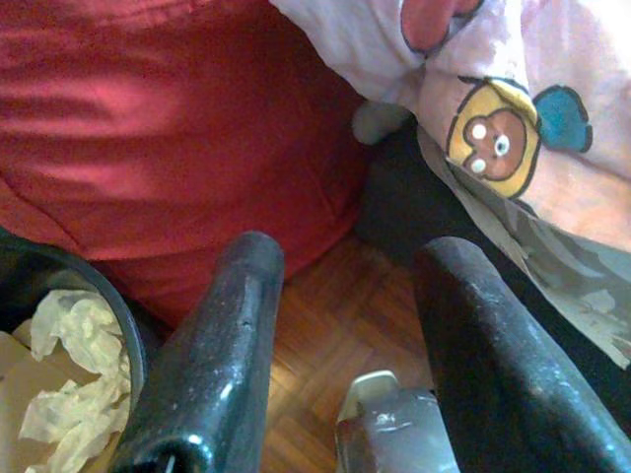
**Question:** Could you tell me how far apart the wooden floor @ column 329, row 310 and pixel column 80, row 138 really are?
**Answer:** Close to 430 mm.

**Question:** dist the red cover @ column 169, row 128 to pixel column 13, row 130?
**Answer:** They're about 97 mm apart.

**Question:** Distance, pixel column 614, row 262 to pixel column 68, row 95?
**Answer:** Estimated: 409 mm.

